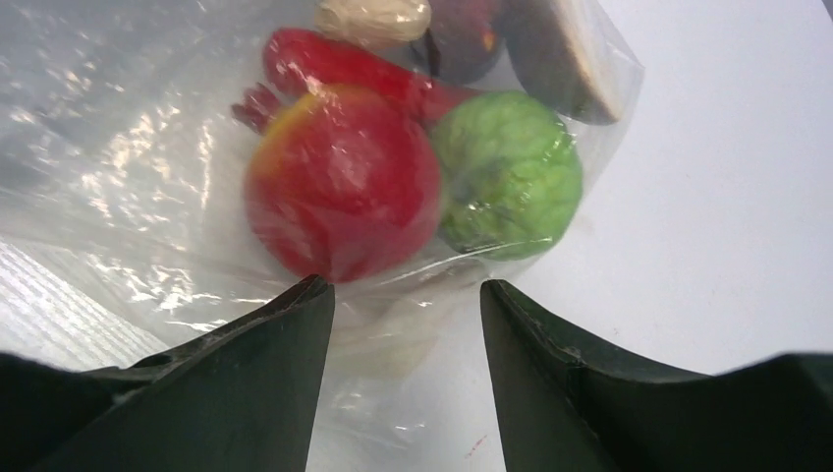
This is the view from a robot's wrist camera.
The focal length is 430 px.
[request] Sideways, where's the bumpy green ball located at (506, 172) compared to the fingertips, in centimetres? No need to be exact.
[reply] Roughly 4 cm to the right for the bumpy green ball located at (506, 172).
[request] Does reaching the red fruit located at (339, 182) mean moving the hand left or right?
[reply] Going by the photo, left.
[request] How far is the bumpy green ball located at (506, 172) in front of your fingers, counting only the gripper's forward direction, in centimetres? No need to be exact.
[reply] Approximately 5 cm.
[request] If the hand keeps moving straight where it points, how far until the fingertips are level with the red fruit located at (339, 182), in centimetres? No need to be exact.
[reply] 2 cm in the pointing direction.
